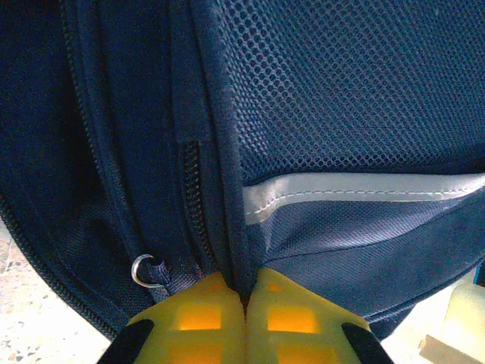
What is the two-direction offset between the gripper axis and the zipper teeth near x=191, y=148 in centimeters? Return JSON. Use signs: + is right and down.
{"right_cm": -1.5, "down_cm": -4.5}
If we only count the gripper's forward direction, how far is the bag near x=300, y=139 from the fingertips in centimeters? Return JSON.
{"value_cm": 1.7}
Does the hand have to go higher or lower in its camera image to point at the bag? Return JSON.
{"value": "up"}
